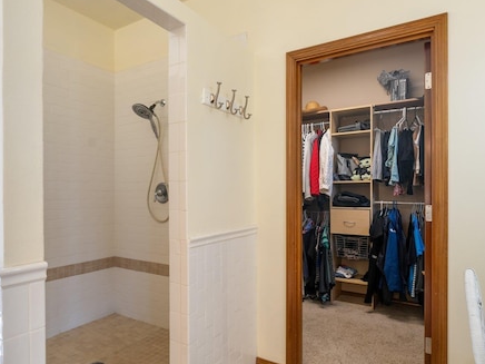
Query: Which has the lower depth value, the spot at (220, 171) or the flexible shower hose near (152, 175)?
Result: the spot at (220, 171)
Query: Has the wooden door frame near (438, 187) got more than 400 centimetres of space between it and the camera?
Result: no
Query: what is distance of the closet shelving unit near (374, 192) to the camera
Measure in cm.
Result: 367.3 centimetres
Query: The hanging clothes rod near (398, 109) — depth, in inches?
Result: 137.7 inches
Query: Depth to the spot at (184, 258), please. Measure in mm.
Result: 1975 millimetres
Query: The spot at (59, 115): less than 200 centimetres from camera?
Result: no
